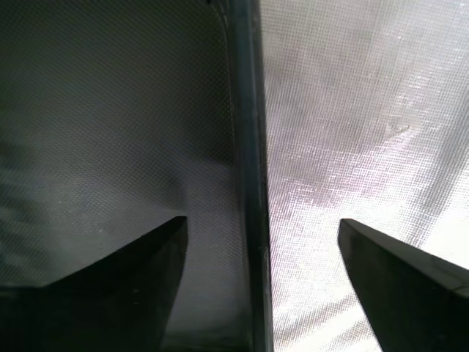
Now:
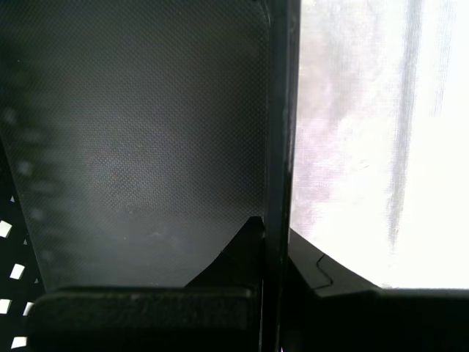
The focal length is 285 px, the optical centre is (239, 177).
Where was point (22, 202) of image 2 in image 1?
out of view
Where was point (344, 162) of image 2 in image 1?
[366, 117]
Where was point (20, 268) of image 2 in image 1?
out of view
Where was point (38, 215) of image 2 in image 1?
out of view
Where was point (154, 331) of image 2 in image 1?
on the gripper
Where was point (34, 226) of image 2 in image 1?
out of view
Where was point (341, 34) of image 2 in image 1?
out of view
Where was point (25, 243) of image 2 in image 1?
out of view
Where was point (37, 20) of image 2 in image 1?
out of view
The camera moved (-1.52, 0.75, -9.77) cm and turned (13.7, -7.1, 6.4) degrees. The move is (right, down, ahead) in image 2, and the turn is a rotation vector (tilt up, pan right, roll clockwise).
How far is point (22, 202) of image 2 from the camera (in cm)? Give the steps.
Same point in image 1: out of view, so can't triangulate
Estimated depth ~ 19.1 cm
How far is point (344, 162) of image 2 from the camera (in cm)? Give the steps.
Same point in image 1: (366, 117)
Lens distortion: small
Without the rotation = (366, 117) rotated by (-13.7, 7.1, -6.4) degrees = (403, 168)
Shift in x = 403 - 344 = 59 px
Pixels from centre = 403 - 239 = 164 px
Depth = (focal length * move right - pixels from centre * move ahead) / shift = (285 * (-1.52) - 164 * (-9.77)) / 59 = (-433.2 - (-1602.28)) / 59 = 1169.08 / 59 = 19.8 cm
